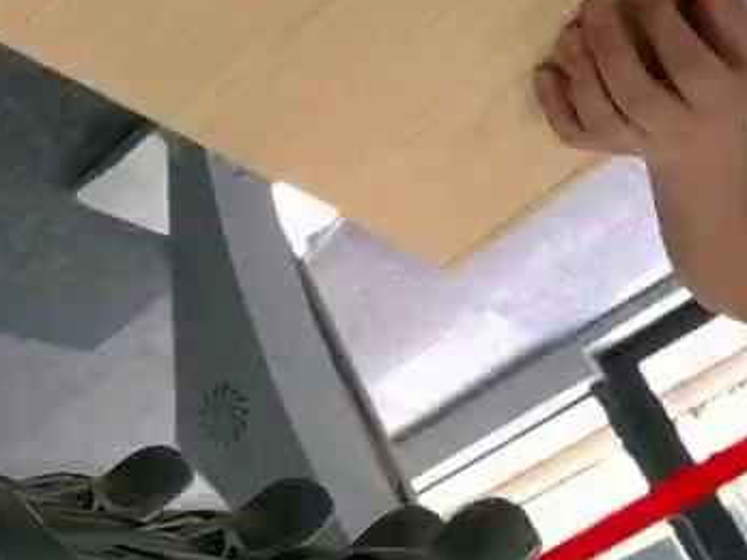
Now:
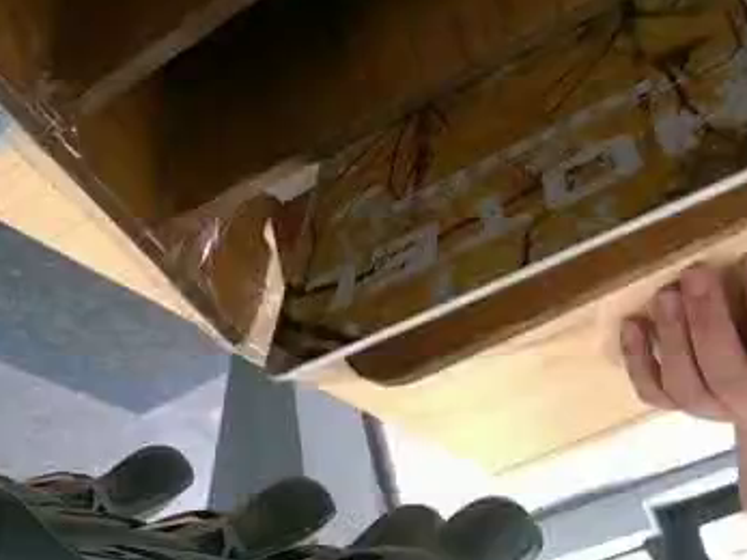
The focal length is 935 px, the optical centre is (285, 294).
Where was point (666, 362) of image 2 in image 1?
[580, 99]
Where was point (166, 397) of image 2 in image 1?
[113, 328]
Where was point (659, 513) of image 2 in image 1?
[600, 358]
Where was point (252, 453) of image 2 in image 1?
[210, 361]
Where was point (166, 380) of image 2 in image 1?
[109, 310]
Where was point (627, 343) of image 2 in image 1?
[542, 92]
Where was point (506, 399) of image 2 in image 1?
[444, 174]
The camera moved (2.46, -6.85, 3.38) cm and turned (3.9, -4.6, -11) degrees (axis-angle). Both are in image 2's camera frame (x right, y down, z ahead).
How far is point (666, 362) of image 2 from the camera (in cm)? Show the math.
Same point in image 1: (580, 99)
Lens distortion: small
With the camera's turn undone = (580, 99) rotated by (-3.9, 4.6, 11) degrees = (688, 227)
Disparity in y = 227 - 362 = -135 px
Pixels from centre = 227 - 294 = -67 px
Depth = (focal length × move down - pixels from centre × move ahead) / disparity = (935 × (-6.85) - (-67) × 3.38) / (-135) = (-6404.75 - (-226.46)) / (-135) = -6178.29 / (-135) = 45.8 cm
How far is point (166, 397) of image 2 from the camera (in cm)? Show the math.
Same point in image 1: (113, 328)
Lens distortion: small
With the camera's turn undone = (113, 328) rotated by (-3.9, 4.6, 11) degrees = (179, 365)
Disparity in y = 365 - 397 = -32 px
Pixels from centre = 365 - 294 = 71 px
Depth = (focal length × move down - pixels from centre × move ahead) / disparity = (935 × (-6.85) - 71 × 3.38) / (-32) = (-6404.75 - 239.98) / (-32) = -6644.73 / (-32) = 207.6 cm
